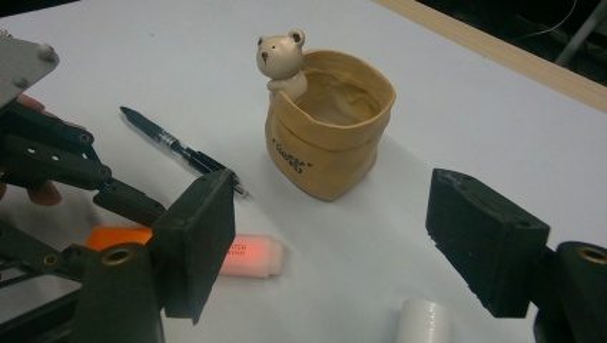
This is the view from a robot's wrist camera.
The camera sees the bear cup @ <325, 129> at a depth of 0.170 m.
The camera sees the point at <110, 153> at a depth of 0.249 m.
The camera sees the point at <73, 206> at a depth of 0.219 m.
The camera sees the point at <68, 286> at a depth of 0.184 m.
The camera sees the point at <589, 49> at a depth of 1.525 m.
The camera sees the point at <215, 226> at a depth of 0.081 m.
